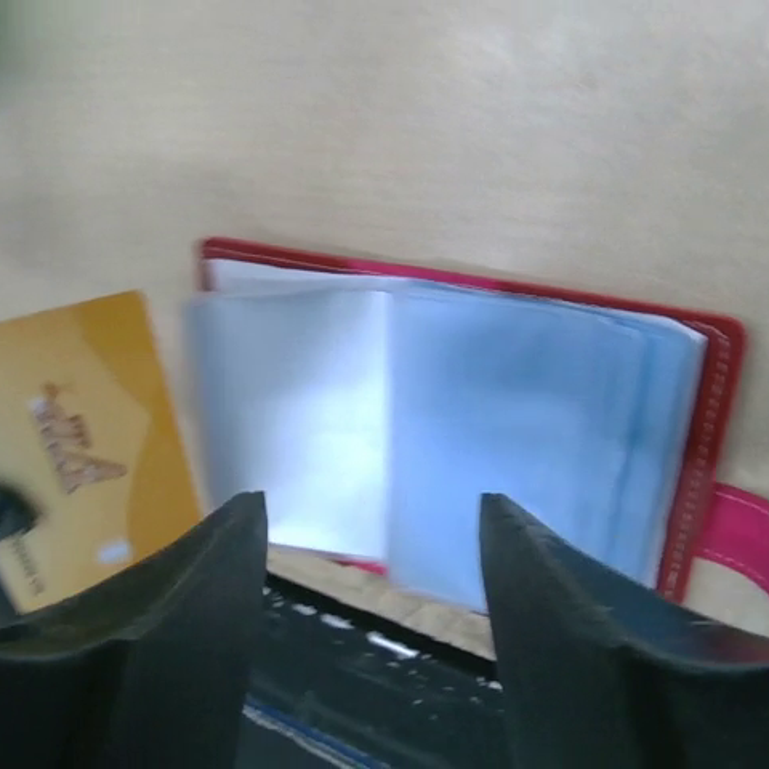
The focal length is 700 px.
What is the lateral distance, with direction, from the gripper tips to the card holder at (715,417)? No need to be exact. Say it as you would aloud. Right: eight centimetres
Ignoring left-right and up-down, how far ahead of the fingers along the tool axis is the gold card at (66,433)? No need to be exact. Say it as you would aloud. Three centimetres
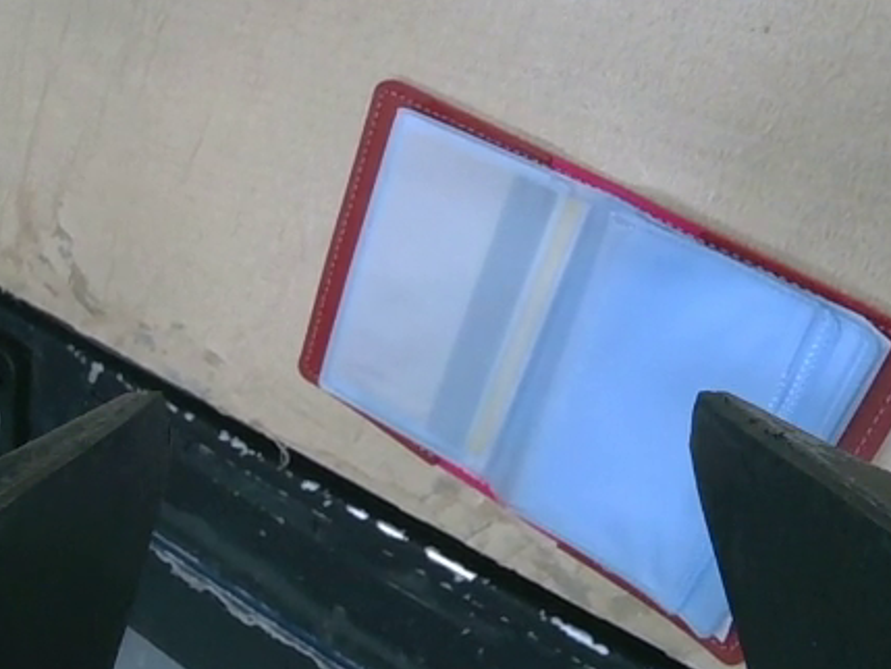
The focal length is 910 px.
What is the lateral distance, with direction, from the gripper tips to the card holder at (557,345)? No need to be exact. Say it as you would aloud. Right: three centimetres
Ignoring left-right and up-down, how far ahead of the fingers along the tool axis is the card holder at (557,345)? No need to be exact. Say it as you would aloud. Seven centimetres
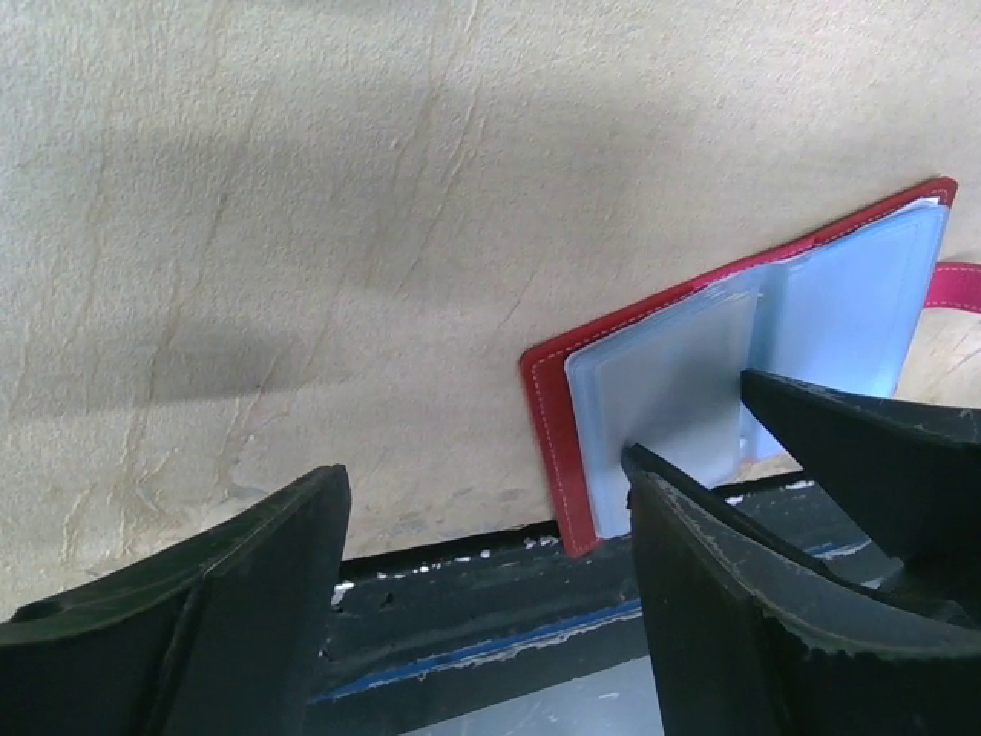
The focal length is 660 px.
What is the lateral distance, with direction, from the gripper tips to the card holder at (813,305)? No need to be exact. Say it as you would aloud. Right: eleven centimetres
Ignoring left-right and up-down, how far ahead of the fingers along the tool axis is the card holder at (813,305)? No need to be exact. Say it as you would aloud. Eight centimetres
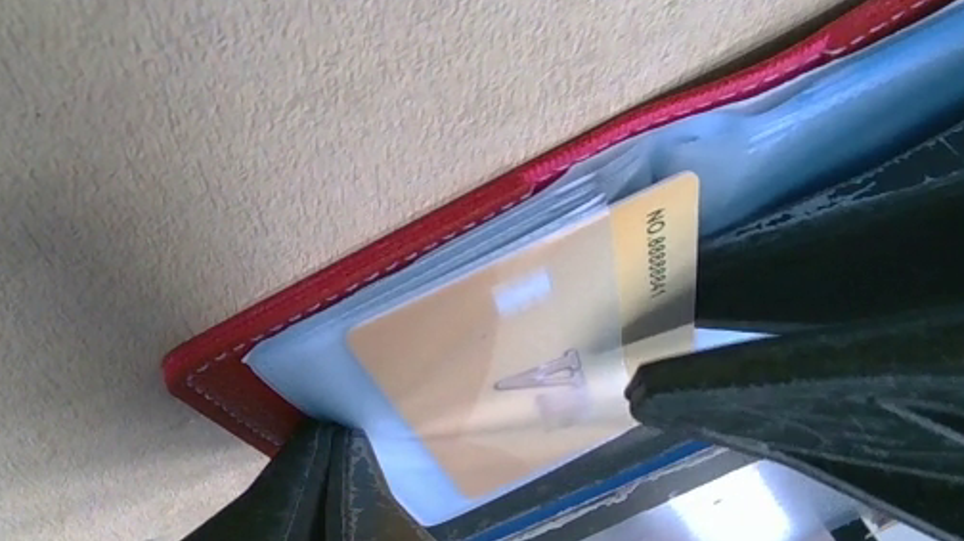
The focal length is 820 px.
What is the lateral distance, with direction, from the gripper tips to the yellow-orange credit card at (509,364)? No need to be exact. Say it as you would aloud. Right: three centimetres
